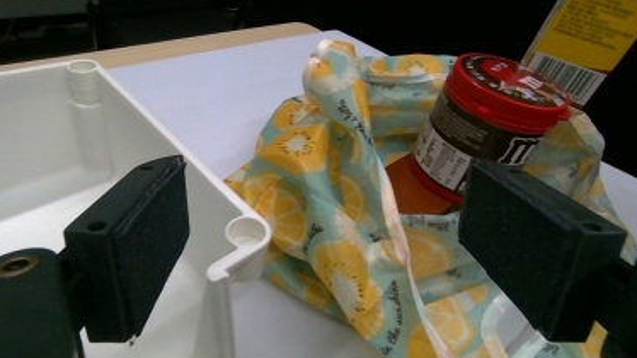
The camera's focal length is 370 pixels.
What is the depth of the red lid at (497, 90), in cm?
19.6
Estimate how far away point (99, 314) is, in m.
0.072
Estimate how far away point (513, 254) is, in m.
0.084
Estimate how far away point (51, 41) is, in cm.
171.3
